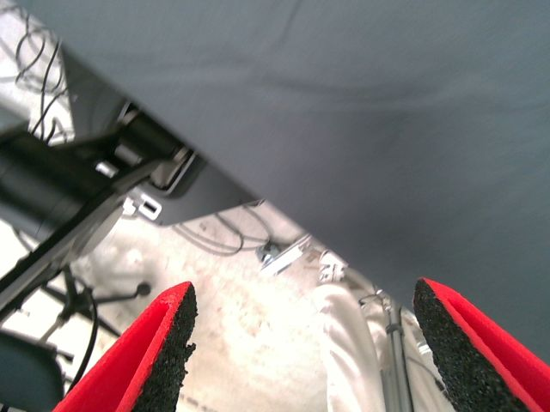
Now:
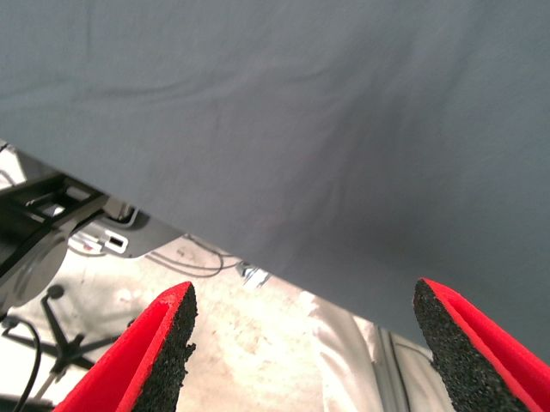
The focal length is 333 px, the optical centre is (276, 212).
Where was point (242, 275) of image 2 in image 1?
[261, 261]
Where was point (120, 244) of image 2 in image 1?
[154, 210]
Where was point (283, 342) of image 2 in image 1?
[285, 330]
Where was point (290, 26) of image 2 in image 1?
[518, 53]
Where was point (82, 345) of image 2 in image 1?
[89, 297]
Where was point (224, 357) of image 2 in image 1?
[224, 334]
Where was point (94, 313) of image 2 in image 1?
[107, 269]
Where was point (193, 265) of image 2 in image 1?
[213, 241]
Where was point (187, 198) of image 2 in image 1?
[327, 205]
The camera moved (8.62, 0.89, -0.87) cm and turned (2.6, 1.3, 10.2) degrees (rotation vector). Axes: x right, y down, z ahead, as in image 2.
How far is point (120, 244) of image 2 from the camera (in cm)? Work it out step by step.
Match in image 1: (154, 210)
Lens distortion: small
Without the rotation = (154, 210) rotated by (-2.6, -1.3, -10.2) degrees = (148, 248)
Disparity in x = 148 - 120 = 28 px
Pixels from centre = 148 - 276 = -128 px
Depth = (focal length * move right - pixels from centre * move ahead) / disparity = (333 * 8.62 - (-128) * (-0.87)) / 28 = (2870.46 - 111.36) / 28 = 2759.1 / 28 = 98.5 cm
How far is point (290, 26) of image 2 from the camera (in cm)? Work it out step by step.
Match in image 1: (518, 53)
Lens distortion: small
Without the rotation = (518, 53) rotated by (-2.6, -1.3, -10.2) degrees = (472, 35)
Disparity in x = 472 - 290 = 182 px
Pixels from centre = 472 - 276 = 196 px
Depth = (focal length * move right - pixels from centre * move ahead) / disparity = (333 * 8.62 - 196 * (-0.87)) / 182 = (2870.46 - (-170.52)) / 182 = 3040.98 / 182 = 16.7 cm
